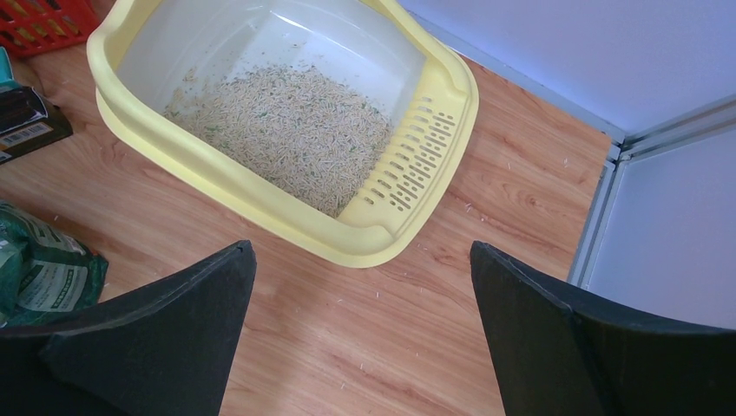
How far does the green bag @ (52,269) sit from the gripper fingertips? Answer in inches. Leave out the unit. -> 13.0
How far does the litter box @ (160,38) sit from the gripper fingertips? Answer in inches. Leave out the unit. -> 15.3
